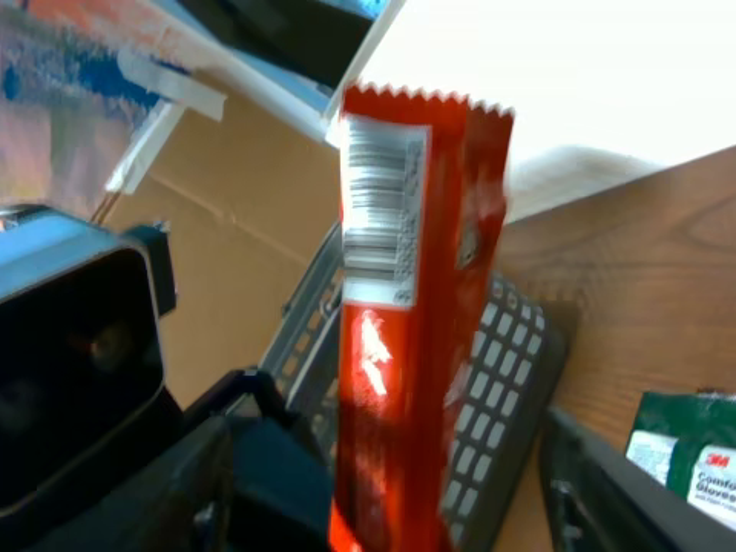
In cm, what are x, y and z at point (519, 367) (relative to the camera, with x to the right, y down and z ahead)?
(16.1, 9.7, 52.8)

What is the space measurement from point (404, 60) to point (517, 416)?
1.560 ft

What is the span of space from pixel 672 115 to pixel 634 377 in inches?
11.00

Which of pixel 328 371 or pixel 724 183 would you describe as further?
pixel 724 183

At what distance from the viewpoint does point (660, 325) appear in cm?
47.0

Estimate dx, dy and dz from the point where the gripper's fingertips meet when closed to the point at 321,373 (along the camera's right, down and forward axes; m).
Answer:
(-0.042, 0.052, 0.346)

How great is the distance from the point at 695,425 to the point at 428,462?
0.392 m

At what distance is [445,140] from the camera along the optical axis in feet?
0.258

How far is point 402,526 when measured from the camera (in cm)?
8.7

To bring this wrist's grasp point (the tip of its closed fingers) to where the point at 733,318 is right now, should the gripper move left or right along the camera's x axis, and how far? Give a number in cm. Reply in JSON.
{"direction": "right", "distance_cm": 30.3}

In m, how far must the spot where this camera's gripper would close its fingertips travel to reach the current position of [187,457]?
0.035

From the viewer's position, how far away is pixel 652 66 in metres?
0.479

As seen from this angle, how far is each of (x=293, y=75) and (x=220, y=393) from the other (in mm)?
824

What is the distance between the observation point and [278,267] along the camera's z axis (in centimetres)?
89.5

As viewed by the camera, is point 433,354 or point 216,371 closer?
point 433,354

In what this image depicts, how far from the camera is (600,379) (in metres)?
0.503

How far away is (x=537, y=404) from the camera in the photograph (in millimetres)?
542

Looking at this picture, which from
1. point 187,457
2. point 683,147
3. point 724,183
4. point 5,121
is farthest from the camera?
point 5,121

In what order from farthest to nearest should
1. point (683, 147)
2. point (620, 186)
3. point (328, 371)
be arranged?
1. point (620, 186)
2. point (683, 147)
3. point (328, 371)

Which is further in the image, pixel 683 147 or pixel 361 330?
pixel 683 147

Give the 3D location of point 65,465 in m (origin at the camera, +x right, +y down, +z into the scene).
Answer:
(-0.060, 0.038, 0.099)

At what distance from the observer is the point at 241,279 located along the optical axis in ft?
2.861

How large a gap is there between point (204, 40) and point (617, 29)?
2.274 ft

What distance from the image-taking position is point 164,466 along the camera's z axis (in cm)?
7.3

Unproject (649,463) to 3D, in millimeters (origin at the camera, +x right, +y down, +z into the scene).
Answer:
(226, 151, 393)

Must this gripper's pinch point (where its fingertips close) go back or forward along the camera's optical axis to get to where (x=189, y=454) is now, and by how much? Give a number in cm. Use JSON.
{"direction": "back", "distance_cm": 1.8}
